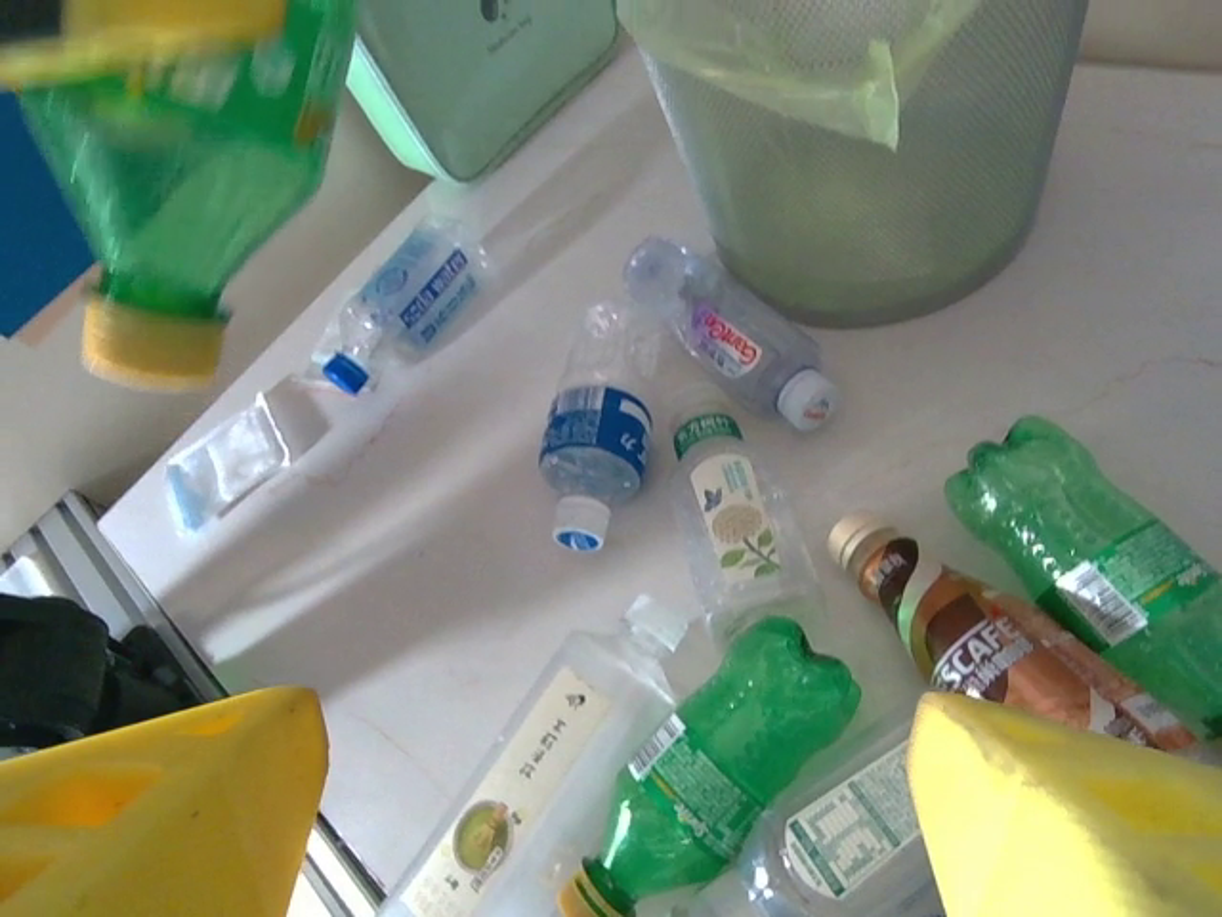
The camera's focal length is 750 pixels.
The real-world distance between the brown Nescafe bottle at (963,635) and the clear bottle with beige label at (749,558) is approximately 95 mm.
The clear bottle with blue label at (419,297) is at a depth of 583 mm.
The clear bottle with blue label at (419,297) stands 56 mm high.
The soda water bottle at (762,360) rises 52 mm from the table.
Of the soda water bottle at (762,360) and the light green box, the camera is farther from the light green box.
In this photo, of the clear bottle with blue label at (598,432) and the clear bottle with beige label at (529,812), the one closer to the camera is the clear bottle with beige label.
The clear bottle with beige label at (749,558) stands 63 mm high.
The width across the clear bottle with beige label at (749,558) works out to 53 mm.
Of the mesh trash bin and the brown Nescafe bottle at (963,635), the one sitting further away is the mesh trash bin.
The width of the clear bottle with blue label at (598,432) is 59 mm.
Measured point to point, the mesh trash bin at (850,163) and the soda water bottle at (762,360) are 111 mm apart.
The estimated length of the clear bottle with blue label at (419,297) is 165 mm.
